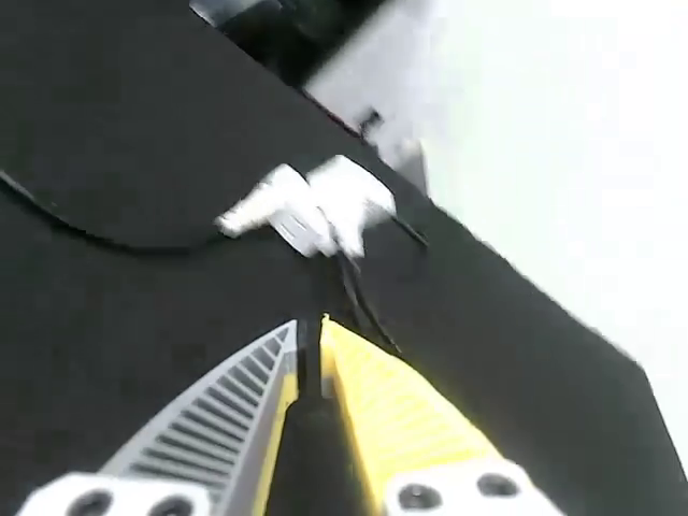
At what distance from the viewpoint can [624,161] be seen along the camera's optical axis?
847 mm

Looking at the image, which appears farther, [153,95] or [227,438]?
[153,95]

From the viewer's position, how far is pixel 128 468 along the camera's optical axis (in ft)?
0.256

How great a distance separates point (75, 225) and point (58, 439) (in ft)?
0.310

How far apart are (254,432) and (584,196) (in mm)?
933

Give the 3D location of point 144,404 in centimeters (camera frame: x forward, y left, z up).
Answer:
(20.3, 7.8, -6.3)

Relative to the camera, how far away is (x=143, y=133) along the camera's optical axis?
280 mm

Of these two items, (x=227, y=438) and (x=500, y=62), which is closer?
(x=227, y=438)

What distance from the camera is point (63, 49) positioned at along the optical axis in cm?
27.3

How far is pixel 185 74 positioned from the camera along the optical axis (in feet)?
1.096

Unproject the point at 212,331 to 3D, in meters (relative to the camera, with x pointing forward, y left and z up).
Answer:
(0.244, 0.060, -0.039)

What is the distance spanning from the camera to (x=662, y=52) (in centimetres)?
85.0

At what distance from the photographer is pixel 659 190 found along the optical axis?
0.788 m

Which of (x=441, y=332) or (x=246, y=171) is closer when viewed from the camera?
(x=246, y=171)

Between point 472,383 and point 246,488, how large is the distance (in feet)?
1.059

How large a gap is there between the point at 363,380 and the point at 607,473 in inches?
17.89

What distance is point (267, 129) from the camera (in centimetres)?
36.6
